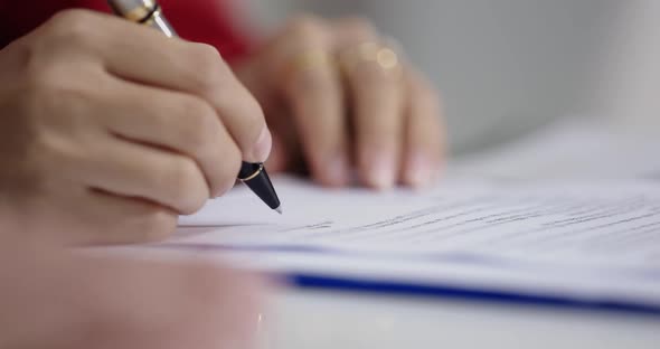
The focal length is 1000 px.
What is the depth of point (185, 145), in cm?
25.5
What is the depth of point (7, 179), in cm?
25.3
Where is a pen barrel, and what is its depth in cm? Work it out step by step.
Pixel: (258, 182)
Endpoints: (243, 162), (277, 207)
Apparent size = sqrt((277 - 243)**2 + (207 - 162)**2) = 56 px
True size ~ 1.6 cm
Distance from the camera = focal length * true size / apparent size = 1000 * 1.6 / 56 = 28.6 cm
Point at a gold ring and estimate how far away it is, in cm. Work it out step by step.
Pixel: (370, 56)
Endpoints: (339, 56), (398, 58)
Apparent size = sqrt((398 - 339)**2 + (58 - 56)**2) = 59 px
True size ~ 2.3 cm
Distance from the camera = focal length * true size / apparent size = 1000 * 2.3 / 59 = 39.0 cm
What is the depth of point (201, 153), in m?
0.256
